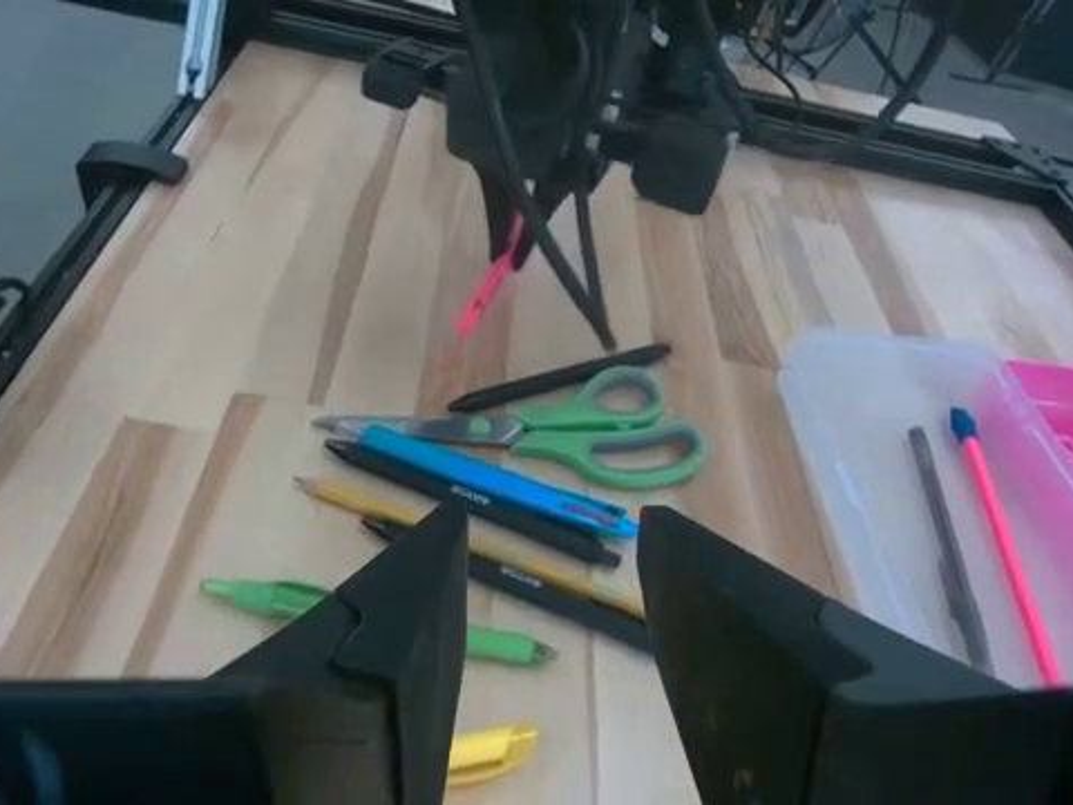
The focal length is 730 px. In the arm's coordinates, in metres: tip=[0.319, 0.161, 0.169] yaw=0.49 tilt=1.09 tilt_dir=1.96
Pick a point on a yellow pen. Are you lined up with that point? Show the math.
Yellow pen: at (488, 752)
Spot straight below the gripper: below the image
Gap right in the image ≈ 0.026 m
Gap up in the image ≈ 0.020 m
Image right, in the arm's axes = (cos(yaw), sin(yaw)) = (cos(0.49), sin(0.49)) = (0.882, 0.471)
Image up, in the arm's axes = (-sin(yaw), cos(yaw)) = (-0.471, 0.882)
Move = gap right × image right + gap up × image up = 0.026 × (0.882, 0.471) + 0.020 × (-0.471, 0.882) = (0.014, 0.030) m
Goal = tip + move = (0.319, 0.161) + (0.014, 0.030) = (0.333, 0.191) m
Distance to move = √(0.014² + 0.030²) = 0.033 m
Lined up (within 0.02 m)? 0.033 ≥ 0.02, so no
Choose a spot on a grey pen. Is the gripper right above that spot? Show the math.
Grey pen: at (955, 571)
Spot straight below the gripper: below the image
Gap right in the image ≈ 0.258 m
Gap up in the image ≈ 0.115 m
Image right, in the arm's axes = (cos(yaw), sin(yaw)) = (cos(0.49), sin(0.49)) = (0.882, 0.471)
Image up, in the arm's axes = (-sin(yaw), cos(yaw)) = (-0.471, 0.882)
Move = gap right × image right + gap up × image up = 0.258 × (0.882, 0.471) + 0.115 × (-0.471, 0.882) = (0.173, 0.223) m
Goal = tip + move = (0.319, 0.161) + (0.173, 0.223) = (0.492, 0.384) m
Distance to move = √(0.173² + 0.223²) = 0.282 m
Lined up (within 0.02 m)? 0.282 ≥ 0.02, so no
